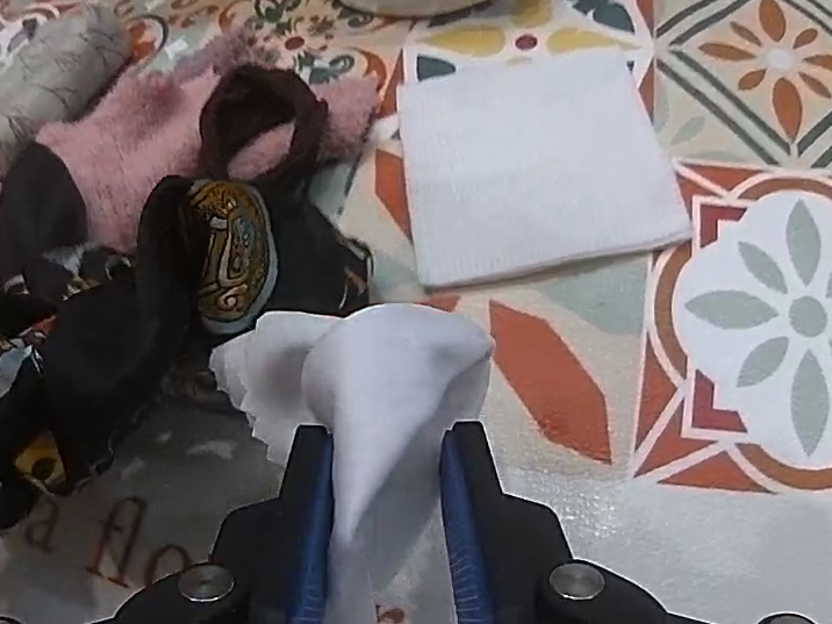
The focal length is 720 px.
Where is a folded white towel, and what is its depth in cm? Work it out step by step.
Position in the image: (528, 166)
Opposite edges: (405, 187), (656, 138)
Span in the image = sqrt((656 - 405)^2 + (187 - 138)^2) = 256 px
True span ≈ 7.7 cm
Depth = focal length * true span / span in the image = 720 * 7.7 / 256 = 21.7 cm
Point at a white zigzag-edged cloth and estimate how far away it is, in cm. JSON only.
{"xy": [377, 387], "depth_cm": 10.7}
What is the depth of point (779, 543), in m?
0.136
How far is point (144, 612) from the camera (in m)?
0.070
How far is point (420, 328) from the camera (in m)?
0.116
